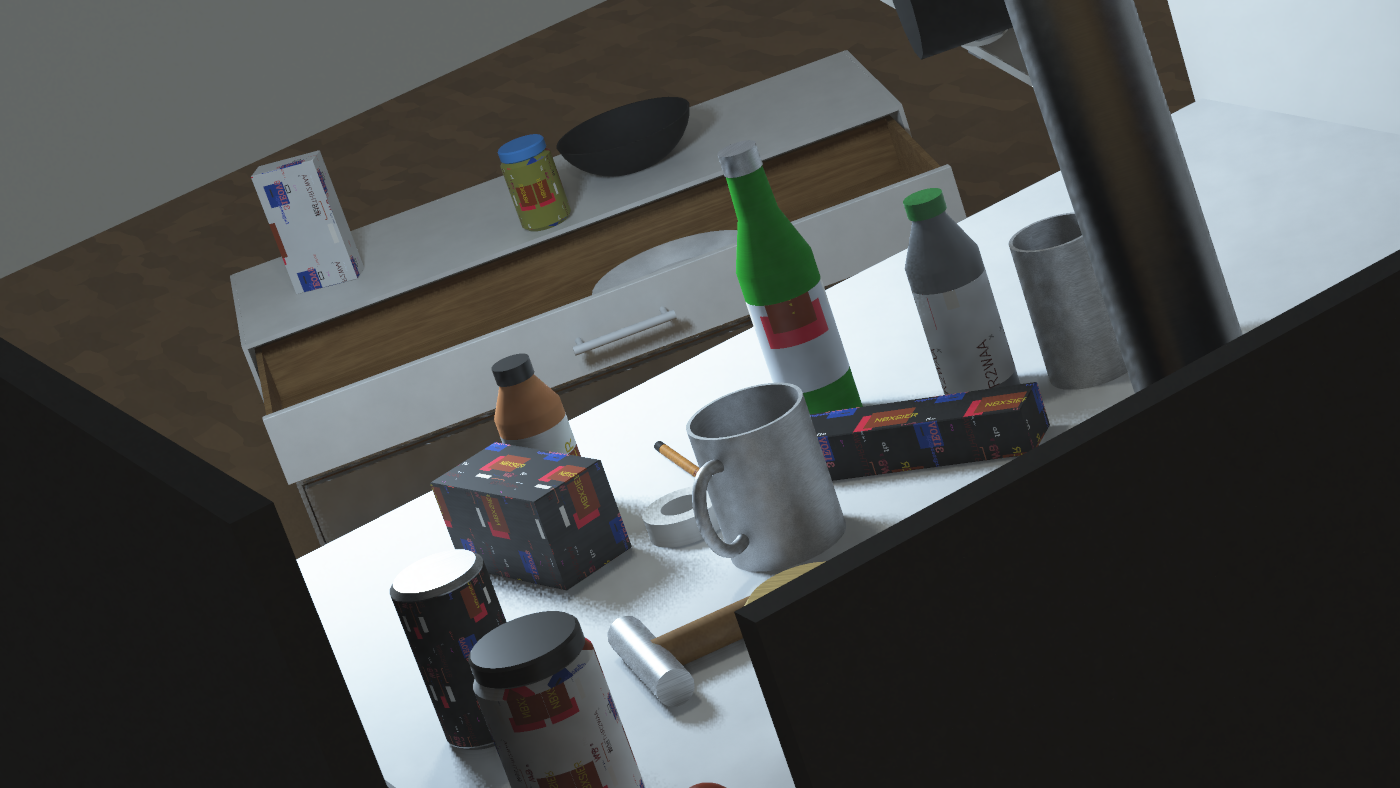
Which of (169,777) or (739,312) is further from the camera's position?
(739,312)

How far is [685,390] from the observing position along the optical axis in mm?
2732

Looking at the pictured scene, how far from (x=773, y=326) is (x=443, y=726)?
0.445 metres

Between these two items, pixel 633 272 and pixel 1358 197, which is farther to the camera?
pixel 633 272

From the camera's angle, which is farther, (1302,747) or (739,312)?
(739,312)

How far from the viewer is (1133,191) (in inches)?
74.04

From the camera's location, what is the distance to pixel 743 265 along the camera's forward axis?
2511 mm

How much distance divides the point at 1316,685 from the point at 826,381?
945 mm

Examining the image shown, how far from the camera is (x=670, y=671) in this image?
2201 millimetres

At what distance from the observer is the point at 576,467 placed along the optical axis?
2447 mm

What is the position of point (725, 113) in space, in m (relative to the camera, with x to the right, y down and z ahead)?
(0.033, -0.365, 4.360)

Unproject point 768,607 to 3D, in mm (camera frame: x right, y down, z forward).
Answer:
(30, 94, 1477)

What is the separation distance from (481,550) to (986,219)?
61.6 centimetres

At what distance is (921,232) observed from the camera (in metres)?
2.465

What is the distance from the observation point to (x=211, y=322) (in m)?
5.901

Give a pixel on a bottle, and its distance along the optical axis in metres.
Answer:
[785,290], 2.504 metres

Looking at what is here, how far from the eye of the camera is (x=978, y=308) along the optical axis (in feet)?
8.123

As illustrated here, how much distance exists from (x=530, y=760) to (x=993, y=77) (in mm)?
3853
